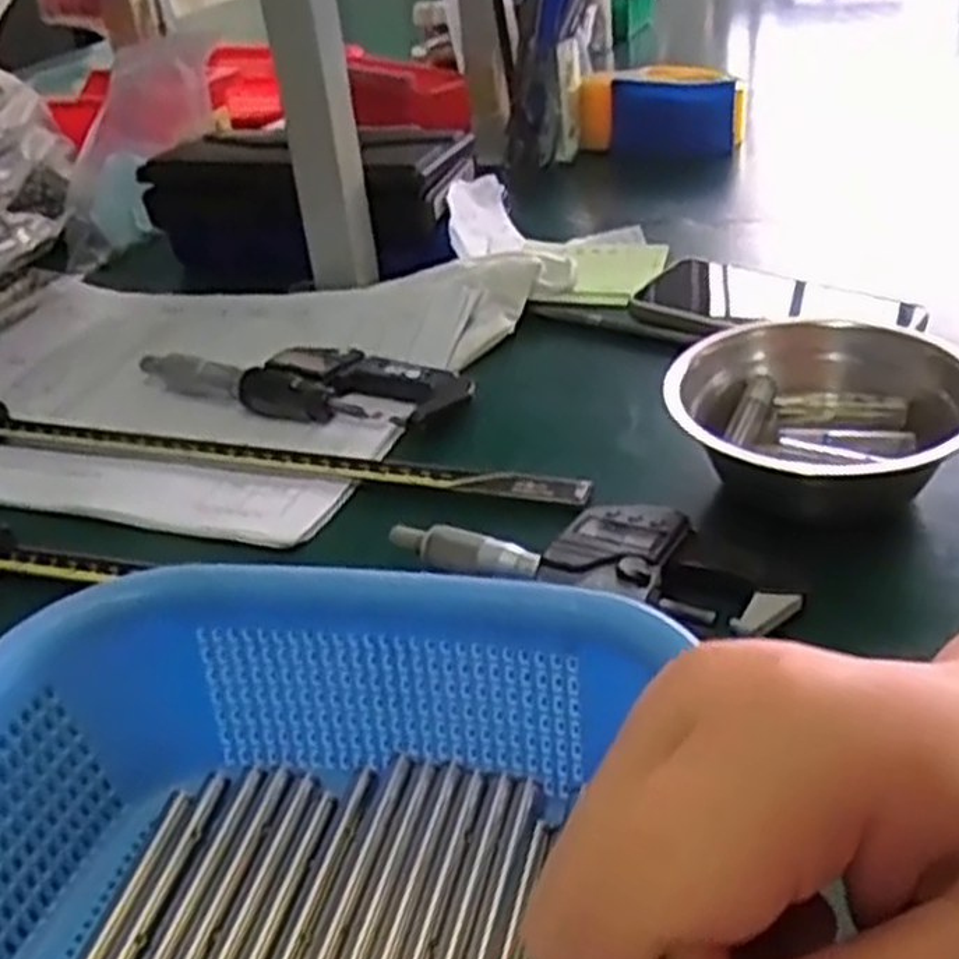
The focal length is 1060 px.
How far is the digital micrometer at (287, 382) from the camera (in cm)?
53.4
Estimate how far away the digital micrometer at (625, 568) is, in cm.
39.9
